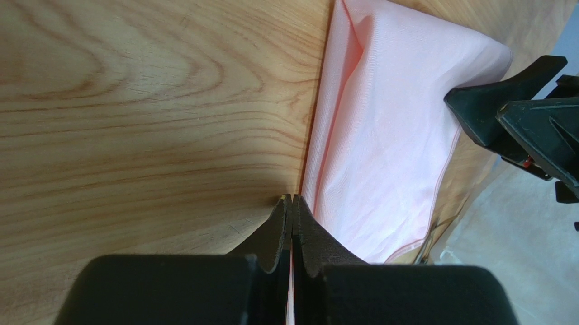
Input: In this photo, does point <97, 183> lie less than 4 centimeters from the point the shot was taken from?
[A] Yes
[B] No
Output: B
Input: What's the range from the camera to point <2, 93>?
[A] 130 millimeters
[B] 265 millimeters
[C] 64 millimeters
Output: C
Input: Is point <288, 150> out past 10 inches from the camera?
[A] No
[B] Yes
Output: A
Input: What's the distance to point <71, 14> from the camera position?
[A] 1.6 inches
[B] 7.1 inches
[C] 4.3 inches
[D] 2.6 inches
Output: D
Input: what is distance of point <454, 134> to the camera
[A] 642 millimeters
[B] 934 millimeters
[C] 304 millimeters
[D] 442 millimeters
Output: C
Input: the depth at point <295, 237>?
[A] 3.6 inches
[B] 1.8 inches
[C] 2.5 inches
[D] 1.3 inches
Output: A
